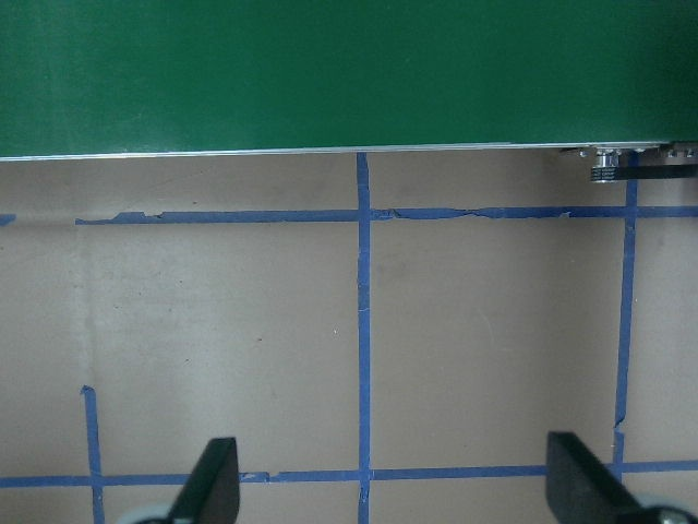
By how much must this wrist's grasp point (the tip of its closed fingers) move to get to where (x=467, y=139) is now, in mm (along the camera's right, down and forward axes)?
(73, -147, 209)

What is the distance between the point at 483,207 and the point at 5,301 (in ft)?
1.42

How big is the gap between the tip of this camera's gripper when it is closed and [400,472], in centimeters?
34.8

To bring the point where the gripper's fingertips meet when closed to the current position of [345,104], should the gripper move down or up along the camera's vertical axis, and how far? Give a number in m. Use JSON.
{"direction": "up", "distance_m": 0.172}

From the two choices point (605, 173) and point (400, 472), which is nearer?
point (605, 173)

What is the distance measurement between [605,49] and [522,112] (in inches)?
2.99

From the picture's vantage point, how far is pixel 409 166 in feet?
1.46

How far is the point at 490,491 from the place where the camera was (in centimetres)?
48.1

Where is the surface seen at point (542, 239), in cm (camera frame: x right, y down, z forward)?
(17.1, -2.0, 45.4)

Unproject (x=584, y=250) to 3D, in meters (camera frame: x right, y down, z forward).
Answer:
(0.209, -0.010, 0.456)

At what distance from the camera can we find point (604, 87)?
1.212ft

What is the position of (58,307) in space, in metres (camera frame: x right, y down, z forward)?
(-0.261, 0.040, 0.451)

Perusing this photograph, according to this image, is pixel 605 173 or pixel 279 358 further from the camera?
pixel 279 358

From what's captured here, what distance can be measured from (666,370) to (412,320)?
0.24 metres

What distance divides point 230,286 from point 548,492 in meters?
0.35

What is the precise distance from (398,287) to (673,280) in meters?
0.25

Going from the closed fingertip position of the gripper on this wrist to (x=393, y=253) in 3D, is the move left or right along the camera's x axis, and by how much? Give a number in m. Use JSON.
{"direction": "right", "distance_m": 0.026}

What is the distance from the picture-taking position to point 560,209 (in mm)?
451

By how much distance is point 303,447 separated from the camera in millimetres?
472

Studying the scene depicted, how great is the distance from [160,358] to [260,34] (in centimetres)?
28.9

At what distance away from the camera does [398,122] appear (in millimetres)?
368

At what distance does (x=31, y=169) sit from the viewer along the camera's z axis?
436 millimetres

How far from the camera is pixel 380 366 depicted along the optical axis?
1.524 feet

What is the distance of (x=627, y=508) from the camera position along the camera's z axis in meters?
0.11
